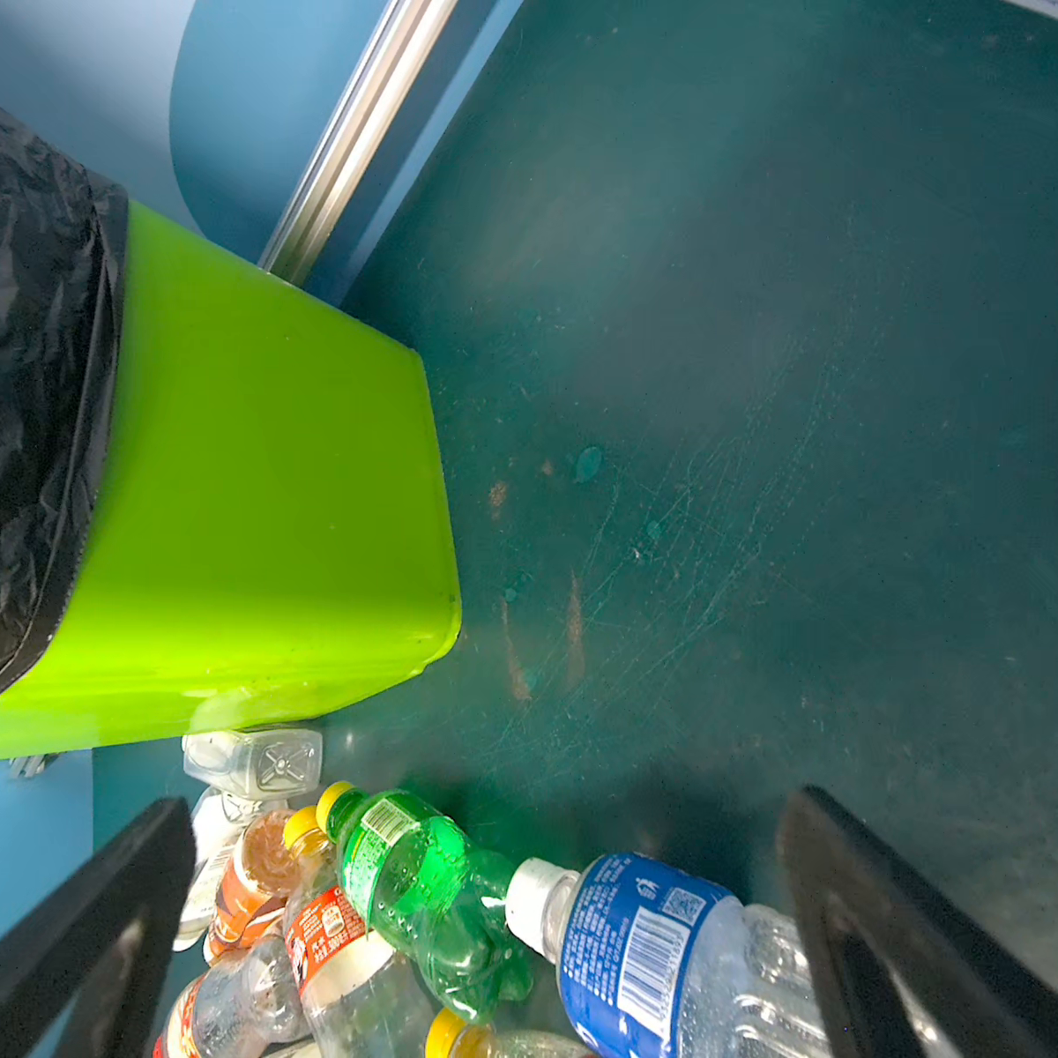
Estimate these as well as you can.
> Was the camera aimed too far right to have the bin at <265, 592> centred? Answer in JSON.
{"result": "yes"}
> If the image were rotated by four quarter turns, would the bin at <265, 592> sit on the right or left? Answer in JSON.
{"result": "left"}
